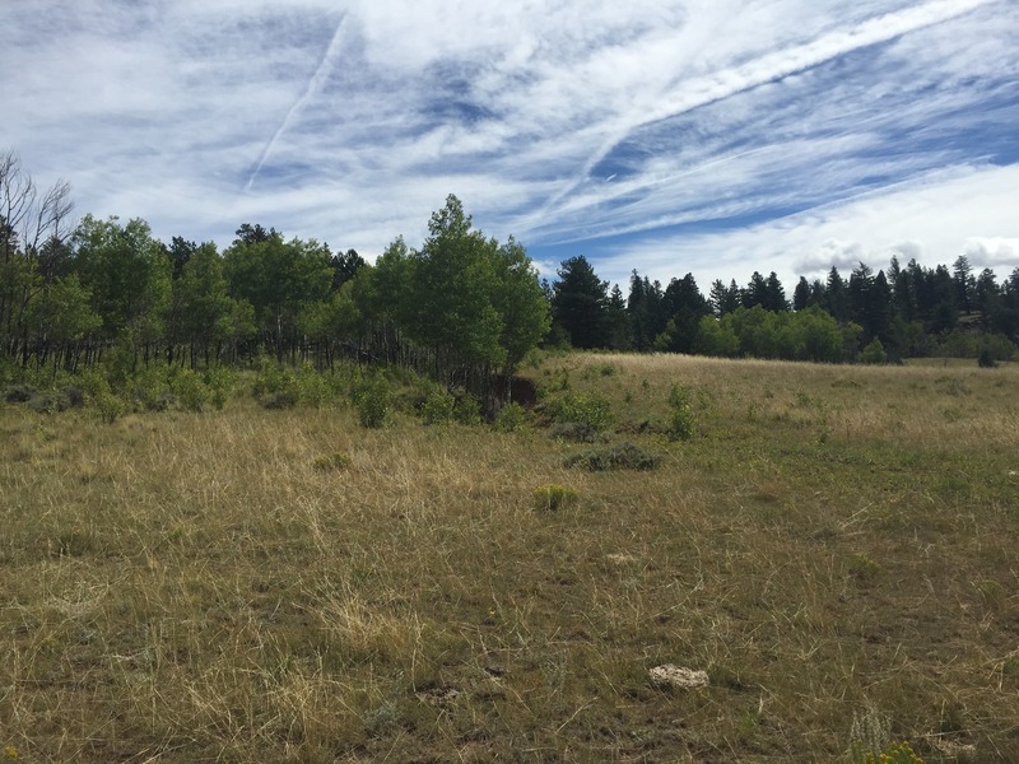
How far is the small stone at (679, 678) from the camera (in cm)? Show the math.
Opposite edges: (648, 670), (708, 683)
Real size ≈ 37.8 cm
Size in pixels = √((708 - 648)² + (683 - 670)²) = 61 px
Focal length ≈ 630 px
Distance = focal length × real size / size in pixels = 630 × 37.8 / 61 = 390.4 cm
